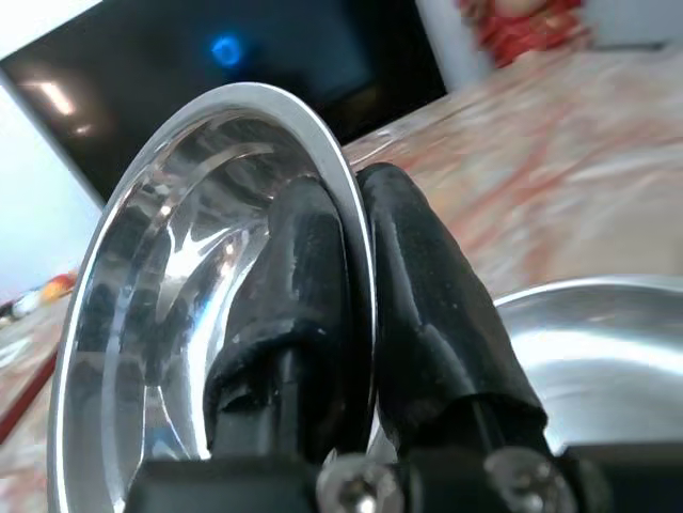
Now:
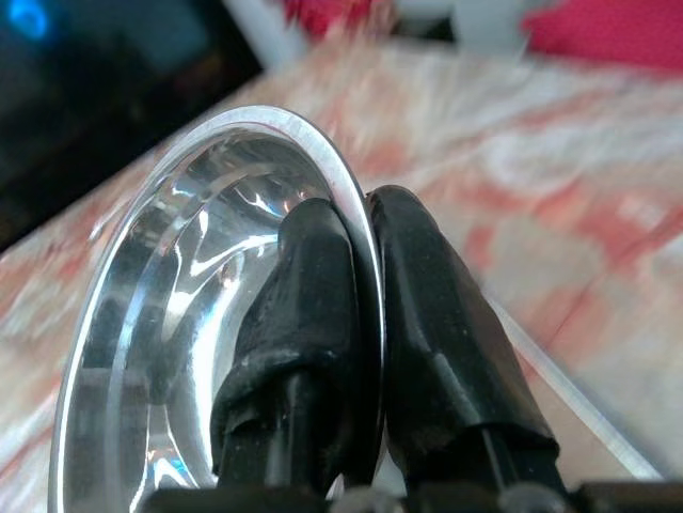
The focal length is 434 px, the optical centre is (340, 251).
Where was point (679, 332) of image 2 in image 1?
out of view
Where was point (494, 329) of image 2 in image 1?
on the gripper
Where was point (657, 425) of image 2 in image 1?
out of view
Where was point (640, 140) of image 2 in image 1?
out of view
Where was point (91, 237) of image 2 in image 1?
hidden
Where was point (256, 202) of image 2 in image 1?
moved
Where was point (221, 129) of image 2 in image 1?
moved
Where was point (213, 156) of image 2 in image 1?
moved
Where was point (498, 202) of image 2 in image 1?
out of view
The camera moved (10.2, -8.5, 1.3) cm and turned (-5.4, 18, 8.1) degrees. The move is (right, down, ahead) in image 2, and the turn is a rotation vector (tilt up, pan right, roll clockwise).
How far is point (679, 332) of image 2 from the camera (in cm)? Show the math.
Same point in image 1: out of view, so can't triangulate
Depth: about 17.8 cm
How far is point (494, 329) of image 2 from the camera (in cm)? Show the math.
Same point in image 1: it moves with the camera, so can't triangulate
Depth: about 6.3 cm
